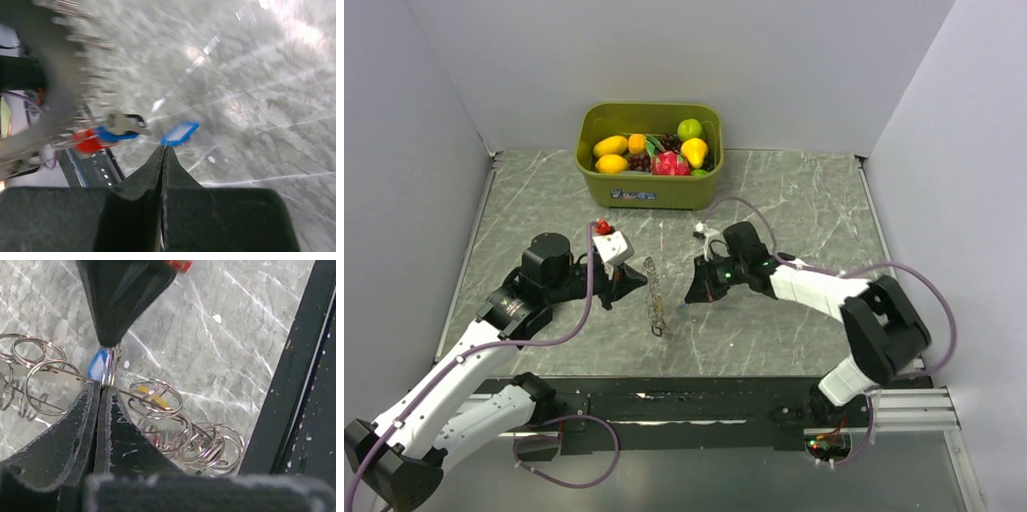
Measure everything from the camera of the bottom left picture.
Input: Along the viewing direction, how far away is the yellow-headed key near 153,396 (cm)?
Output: 40.2 cm.
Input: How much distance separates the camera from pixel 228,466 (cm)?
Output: 39.6 cm.
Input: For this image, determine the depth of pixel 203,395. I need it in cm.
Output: 41.0 cm.
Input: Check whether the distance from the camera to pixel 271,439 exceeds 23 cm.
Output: Yes.
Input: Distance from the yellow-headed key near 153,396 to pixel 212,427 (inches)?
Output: 2.4 in.
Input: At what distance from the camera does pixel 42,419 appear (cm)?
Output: 37.8 cm.
